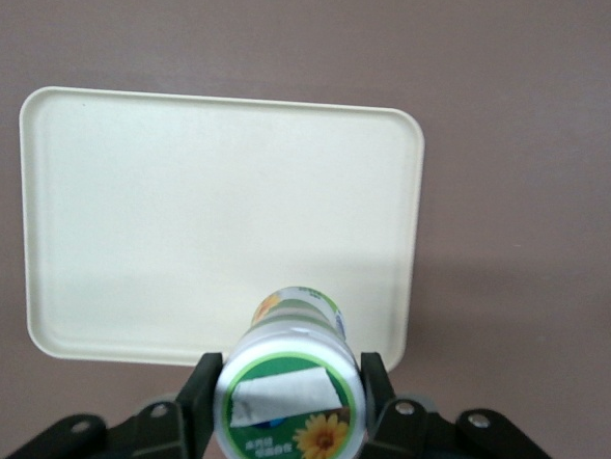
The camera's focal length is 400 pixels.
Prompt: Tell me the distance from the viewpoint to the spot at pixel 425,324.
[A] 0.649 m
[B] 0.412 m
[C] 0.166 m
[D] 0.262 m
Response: [B] 0.412 m

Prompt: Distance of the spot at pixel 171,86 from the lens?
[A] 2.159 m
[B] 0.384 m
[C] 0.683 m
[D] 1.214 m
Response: [B] 0.384 m

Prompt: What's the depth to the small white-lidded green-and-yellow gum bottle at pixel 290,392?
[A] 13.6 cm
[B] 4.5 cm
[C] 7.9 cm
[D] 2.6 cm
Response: [A] 13.6 cm

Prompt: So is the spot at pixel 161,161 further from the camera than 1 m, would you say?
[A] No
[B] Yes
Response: [A] No

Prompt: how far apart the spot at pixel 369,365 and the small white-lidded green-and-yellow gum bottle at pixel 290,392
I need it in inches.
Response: 1.1 in

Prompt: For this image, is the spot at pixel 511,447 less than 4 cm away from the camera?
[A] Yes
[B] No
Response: [B] No

